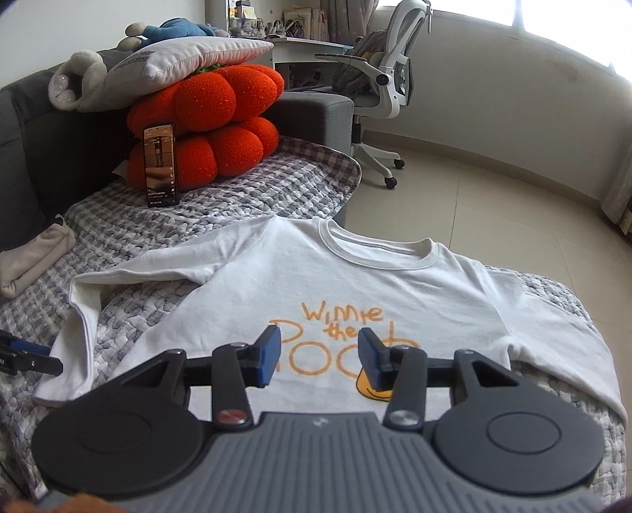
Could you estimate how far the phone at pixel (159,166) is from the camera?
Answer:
Around 47.8 cm.
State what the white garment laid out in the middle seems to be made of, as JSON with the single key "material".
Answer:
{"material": "fabric"}
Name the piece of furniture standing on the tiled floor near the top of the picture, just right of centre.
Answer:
an office chair
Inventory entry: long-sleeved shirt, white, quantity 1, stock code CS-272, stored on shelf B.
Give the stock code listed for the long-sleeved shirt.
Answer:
CS-272
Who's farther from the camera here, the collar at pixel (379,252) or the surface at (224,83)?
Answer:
The surface at (224,83).
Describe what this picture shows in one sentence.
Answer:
A white long-sleeved shirt with orange lettering is spread out on a quilted checked cover on a sofa, with black robot grippers in the foreground and cushions, a phone and an office chair behind.
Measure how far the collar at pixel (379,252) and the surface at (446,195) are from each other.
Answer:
Around 125.3 cm.
